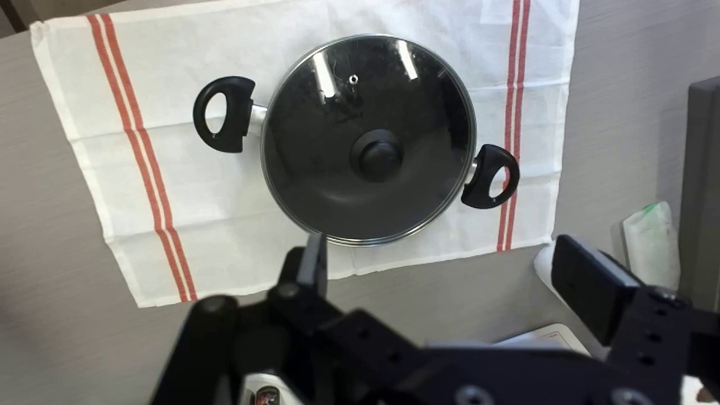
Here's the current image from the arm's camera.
the black knob at [376, 153] est. width (inches): 2.3
